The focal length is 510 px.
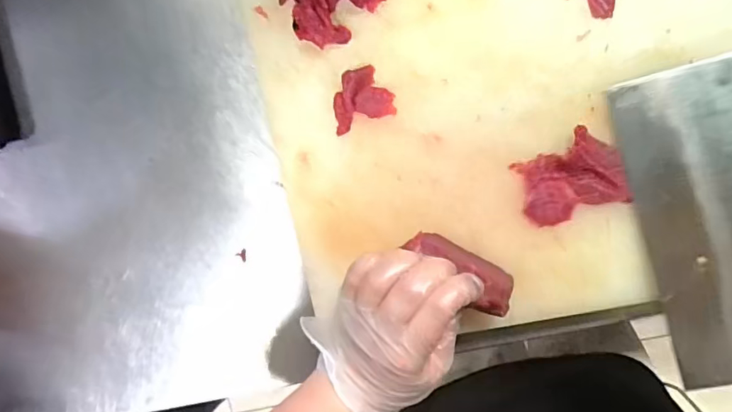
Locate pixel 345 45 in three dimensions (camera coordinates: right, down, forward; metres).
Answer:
(-0.013, -0.114, 0.364)

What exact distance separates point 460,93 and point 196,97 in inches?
9.05

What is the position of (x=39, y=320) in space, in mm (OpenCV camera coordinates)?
(-303, 107, 495)

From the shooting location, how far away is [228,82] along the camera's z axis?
44.4 cm

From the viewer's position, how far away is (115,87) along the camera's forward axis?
0.449 m

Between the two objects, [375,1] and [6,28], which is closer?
[375,1]

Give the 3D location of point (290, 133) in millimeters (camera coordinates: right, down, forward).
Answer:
(-54, -53, 379)

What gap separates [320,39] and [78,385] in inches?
15.28

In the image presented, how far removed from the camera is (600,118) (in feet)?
1.096

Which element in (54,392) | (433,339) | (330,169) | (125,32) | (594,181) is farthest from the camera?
(54,392)

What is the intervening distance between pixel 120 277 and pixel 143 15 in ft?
0.747

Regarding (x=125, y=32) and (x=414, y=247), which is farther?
(x=125, y=32)

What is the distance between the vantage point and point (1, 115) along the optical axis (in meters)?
0.469

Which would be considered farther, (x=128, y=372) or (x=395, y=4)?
(x=128, y=372)

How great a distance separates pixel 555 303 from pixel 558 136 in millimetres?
115

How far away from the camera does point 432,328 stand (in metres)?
0.298

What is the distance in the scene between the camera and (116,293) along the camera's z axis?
0.467 meters

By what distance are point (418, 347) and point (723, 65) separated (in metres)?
0.254

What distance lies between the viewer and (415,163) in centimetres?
36.1

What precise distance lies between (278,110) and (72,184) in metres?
0.217

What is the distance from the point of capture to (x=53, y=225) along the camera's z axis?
0.473m

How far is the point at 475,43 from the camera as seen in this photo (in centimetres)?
34.9

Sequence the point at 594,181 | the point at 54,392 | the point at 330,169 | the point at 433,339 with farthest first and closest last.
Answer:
the point at 54,392 > the point at 330,169 > the point at 594,181 > the point at 433,339
